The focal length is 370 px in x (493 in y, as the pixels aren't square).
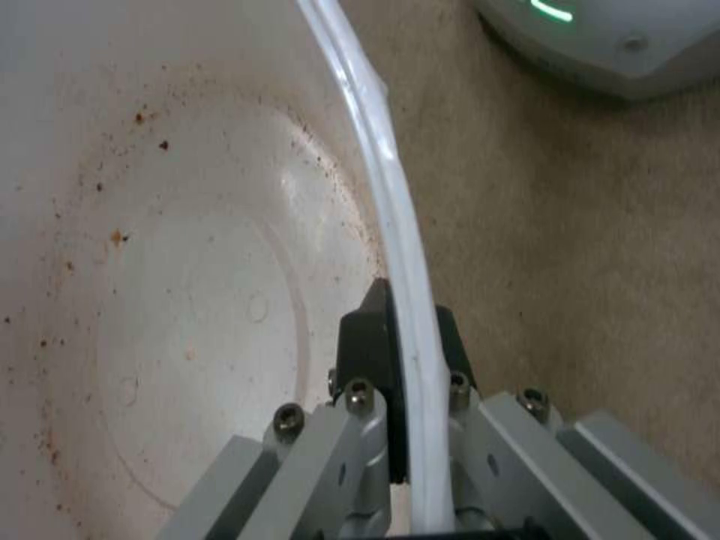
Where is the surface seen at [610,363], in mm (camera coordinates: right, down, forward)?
(420, 117, 610)

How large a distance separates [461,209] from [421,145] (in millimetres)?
128

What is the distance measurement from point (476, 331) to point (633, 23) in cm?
42.2

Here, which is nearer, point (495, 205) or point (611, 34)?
point (611, 34)

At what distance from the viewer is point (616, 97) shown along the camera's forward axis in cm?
60.8

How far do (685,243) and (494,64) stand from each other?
38.3cm

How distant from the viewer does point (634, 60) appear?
481 mm

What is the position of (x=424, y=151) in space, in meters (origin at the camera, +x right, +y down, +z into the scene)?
(0.129, -0.178, 0.735)

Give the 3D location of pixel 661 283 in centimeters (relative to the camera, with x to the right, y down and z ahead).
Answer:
(48.6, 1.6, 58.4)

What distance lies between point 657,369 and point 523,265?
0.23 meters

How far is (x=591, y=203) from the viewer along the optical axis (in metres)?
0.62

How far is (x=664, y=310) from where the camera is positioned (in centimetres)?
58.2

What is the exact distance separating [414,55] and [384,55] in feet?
0.21

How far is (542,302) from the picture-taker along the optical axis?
2.135 feet

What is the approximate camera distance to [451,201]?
2.346 ft

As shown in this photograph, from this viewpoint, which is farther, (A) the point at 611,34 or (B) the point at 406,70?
(B) the point at 406,70

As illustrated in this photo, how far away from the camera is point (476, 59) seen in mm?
697

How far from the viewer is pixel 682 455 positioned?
0.57m

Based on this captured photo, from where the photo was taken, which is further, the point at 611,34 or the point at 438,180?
the point at 438,180

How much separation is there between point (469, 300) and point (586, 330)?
19.7 centimetres

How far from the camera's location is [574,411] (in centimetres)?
63.0
